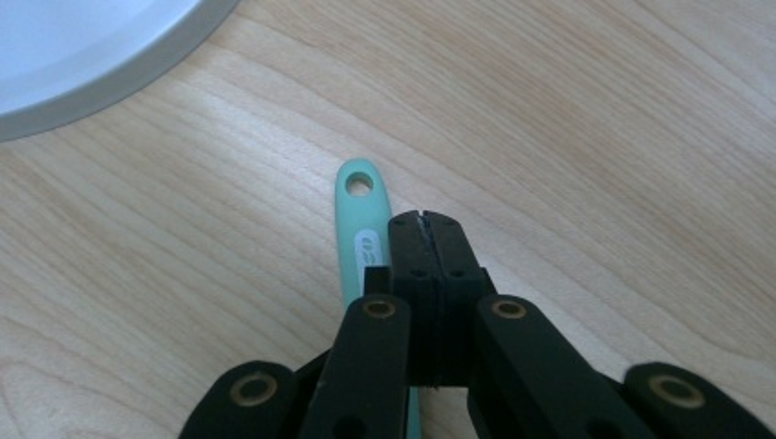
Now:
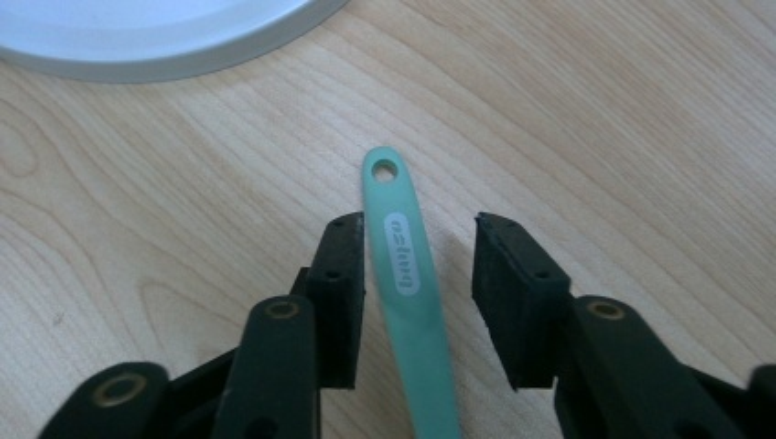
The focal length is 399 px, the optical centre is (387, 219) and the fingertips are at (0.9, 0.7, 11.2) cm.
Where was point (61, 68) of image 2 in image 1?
out of view
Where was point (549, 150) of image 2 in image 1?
[436, 163]
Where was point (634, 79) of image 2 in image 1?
[518, 78]
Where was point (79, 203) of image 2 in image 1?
out of view
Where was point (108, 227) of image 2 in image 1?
out of view
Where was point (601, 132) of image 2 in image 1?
[488, 137]
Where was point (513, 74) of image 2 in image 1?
[390, 86]
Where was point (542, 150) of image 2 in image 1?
[428, 164]
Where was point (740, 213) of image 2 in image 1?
[641, 204]
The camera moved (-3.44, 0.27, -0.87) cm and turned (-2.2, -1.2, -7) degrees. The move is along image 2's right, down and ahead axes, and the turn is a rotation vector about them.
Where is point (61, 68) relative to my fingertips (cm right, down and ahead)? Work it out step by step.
In image 1: out of view, so can't triangulate
Depth ≈ 12.8 cm
Right of the camera ≈ -10.6 cm
Down from the camera ≈ -4.9 cm
Offset = (right, down, depth) − fingertips = (-10.6, -4.9, 12.8) − (0.9, 0.7, 11.2) = (-11.5, -5.6, 1.6) cm
Would closing now pinch that exact spot? no
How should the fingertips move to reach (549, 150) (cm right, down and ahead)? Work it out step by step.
In image 1: (436, 163)
Lens distortion: small
Corrected for the turn = (436, 163) rotated by (2.2, 1.2, 7) degrees = (452, 154)
Disparity in x = 452 − 549 = -97 px
Pixels from centre = 452 − 387 = 65 px
Depth = (focal length × move right − pixels from centre × move ahead) ÷ disparity = (399 × (-3.44) − 65 × (-0.87)) ÷ (-97) = (-1372.56 − (-56.55)) ÷ (-97) = -1316.01 ÷ (-97) = 13.6 cm
Right of the camera = (x − centre x) × depth ÷ focal length = (549 − 387) × 13.6 ÷ 399 = 5.5 cm
Down from the camera = (y − centre y) × depth ÷ focal length = (150 − 219) × 13.6 ÷ 399 = -2.4 cm
Offset = (right, down, depth) − fingertips = (5.5, -2.4, 13.6) − (0.9, 0.7, 11.2) = (4.6, -3.1, 2.4) cm
Would closing now pinch that exact spot? no
